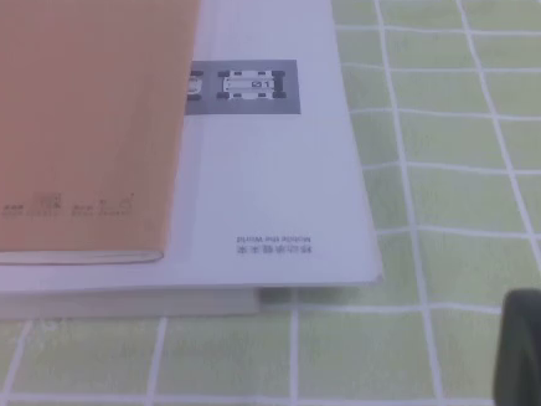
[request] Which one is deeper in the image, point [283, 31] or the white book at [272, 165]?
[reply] point [283, 31]
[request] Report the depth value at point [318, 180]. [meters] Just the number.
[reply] 0.297
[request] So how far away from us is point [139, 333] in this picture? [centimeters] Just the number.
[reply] 26.8
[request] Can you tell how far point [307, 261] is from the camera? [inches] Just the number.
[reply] 10.4
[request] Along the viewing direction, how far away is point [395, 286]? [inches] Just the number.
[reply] 11.1
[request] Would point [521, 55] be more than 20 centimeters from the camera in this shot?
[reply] Yes
